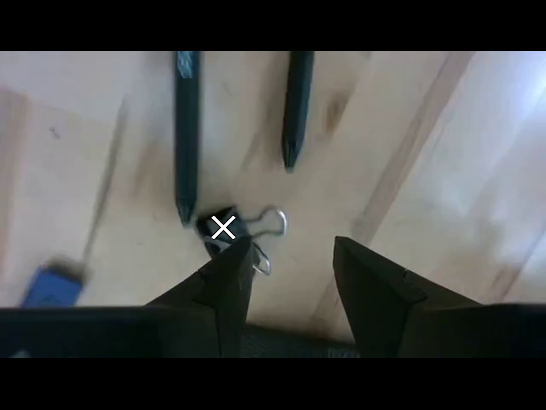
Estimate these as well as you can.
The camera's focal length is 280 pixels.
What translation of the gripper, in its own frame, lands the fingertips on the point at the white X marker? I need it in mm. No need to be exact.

left: 33mm, up: 1mm and forward: 20mm

